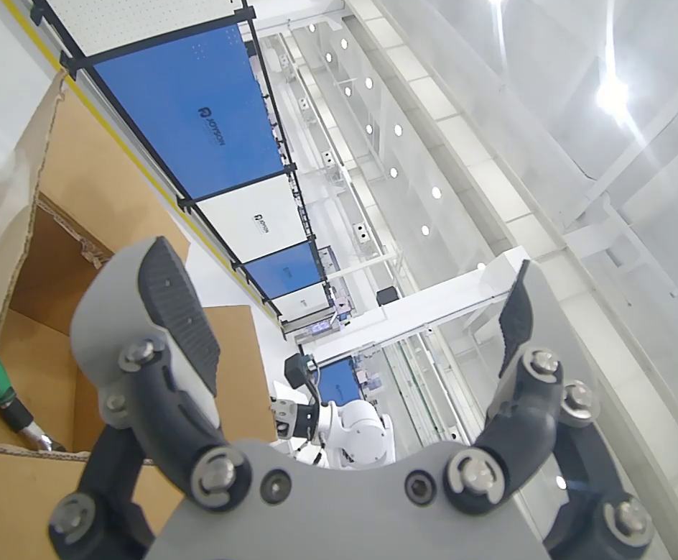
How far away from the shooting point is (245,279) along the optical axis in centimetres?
514.3

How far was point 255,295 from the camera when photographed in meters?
5.474

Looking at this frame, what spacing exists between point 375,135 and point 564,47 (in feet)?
15.855

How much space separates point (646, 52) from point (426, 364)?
673.4 centimetres

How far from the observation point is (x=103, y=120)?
2234mm

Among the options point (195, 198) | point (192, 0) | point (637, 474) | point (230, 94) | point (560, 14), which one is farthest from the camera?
point (637, 474)

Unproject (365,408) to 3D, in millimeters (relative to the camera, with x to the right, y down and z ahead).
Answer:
(50, 242, 669)

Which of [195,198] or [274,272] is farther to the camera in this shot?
[274,272]

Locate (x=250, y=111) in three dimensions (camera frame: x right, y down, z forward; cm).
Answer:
(-72.8, -137.3, 268.7)

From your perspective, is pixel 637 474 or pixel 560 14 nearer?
pixel 560 14

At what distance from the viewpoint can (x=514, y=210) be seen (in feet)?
19.298

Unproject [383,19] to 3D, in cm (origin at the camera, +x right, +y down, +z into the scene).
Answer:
(103.3, -609.4, 733.0)

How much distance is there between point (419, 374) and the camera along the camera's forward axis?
8.023m

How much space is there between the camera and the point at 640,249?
4453mm

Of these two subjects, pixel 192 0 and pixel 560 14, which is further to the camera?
pixel 560 14

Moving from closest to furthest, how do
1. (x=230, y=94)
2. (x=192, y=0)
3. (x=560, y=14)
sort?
1. (x=192, y=0)
2. (x=230, y=94)
3. (x=560, y=14)

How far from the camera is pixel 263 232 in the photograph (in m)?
4.241

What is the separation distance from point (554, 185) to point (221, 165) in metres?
5.194

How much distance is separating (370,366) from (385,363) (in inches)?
13.88

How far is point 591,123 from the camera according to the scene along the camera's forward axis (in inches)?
175.31

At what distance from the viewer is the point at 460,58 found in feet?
19.760

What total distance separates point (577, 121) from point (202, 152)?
5.135 meters

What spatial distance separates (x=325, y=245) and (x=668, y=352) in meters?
6.197
